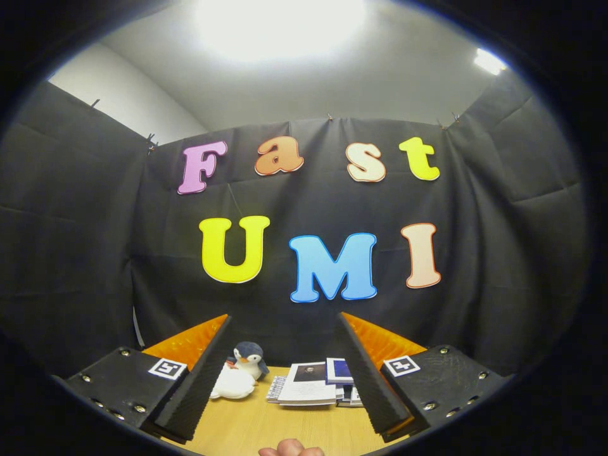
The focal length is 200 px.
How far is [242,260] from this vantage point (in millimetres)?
738

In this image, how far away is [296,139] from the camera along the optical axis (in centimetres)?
84.2

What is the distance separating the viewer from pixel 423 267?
2.224ft

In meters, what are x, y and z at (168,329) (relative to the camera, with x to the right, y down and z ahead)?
(-0.630, 0.556, 0.687)

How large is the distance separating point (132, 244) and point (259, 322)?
2.615 feet

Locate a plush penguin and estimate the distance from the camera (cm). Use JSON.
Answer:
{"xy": [249, 360], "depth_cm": 46.6}

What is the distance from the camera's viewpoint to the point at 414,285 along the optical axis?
2.182ft

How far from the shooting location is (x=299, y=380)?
1.376 ft

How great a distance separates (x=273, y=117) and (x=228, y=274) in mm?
1625

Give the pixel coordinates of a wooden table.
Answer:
(253, 424)

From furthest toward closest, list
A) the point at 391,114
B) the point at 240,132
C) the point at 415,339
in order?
the point at 391,114, the point at 240,132, the point at 415,339

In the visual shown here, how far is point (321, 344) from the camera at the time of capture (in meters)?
0.65

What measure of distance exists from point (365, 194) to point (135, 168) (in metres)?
1.20

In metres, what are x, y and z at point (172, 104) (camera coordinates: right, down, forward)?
(-1.093, -1.248, 1.153)

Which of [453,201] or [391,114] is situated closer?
[453,201]

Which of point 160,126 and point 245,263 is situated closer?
point 245,263

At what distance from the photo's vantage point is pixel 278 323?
0.68 meters

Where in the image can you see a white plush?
[232,384]

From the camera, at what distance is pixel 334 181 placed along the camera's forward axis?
0.78m

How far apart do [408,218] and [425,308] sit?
41.9 centimetres
